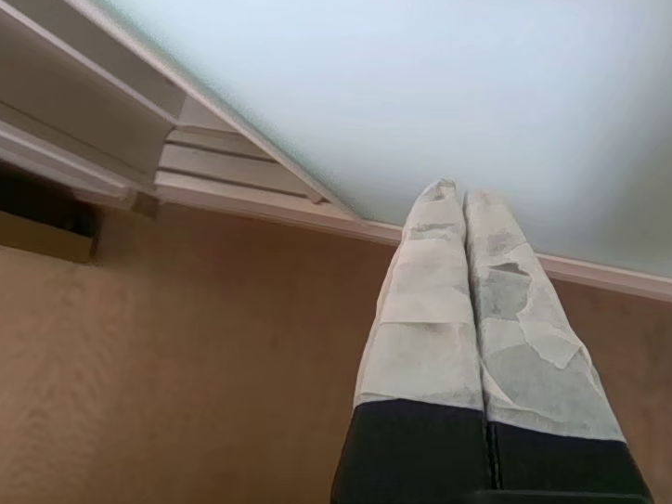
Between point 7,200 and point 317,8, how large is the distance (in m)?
0.743

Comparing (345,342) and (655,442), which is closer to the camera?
(655,442)

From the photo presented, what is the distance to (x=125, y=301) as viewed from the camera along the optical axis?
0.980 metres

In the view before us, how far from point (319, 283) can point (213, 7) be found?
21.90 inches

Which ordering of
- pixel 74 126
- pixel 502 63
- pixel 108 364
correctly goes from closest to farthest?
pixel 502 63
pixel 74 126
pixel 108 364

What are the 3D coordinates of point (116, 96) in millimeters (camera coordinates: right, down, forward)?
(-288, -208, 823)

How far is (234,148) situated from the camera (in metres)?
0.888

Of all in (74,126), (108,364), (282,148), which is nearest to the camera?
(282,148)

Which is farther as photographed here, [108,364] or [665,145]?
[108,364]

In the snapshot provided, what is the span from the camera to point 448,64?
0.344 m

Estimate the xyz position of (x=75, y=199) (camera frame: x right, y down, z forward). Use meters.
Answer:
(-0.414, -0.086, 1.008)

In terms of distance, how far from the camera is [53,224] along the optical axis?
3.163ft

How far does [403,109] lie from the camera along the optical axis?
0.422m

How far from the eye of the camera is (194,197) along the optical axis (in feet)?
3.056

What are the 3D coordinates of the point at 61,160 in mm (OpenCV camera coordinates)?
(-352, -120, 813)

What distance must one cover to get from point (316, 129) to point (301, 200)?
1.088 ft

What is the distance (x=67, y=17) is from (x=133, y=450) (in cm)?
60.3

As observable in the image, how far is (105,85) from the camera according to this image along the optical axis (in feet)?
2.639

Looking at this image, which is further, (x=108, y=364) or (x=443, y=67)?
(x=108, y=364)

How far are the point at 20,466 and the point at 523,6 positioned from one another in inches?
39.99

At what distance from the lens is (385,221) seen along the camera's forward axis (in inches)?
30.02

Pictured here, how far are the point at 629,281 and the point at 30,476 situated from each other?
0.922m

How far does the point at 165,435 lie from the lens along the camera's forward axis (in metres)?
0.913
